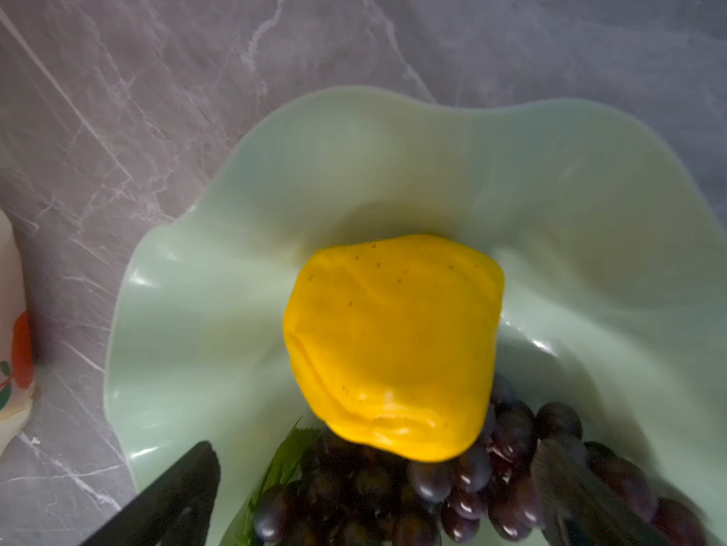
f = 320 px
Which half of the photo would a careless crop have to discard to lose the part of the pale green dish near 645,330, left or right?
Right.
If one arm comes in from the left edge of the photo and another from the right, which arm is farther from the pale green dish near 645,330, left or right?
Left.
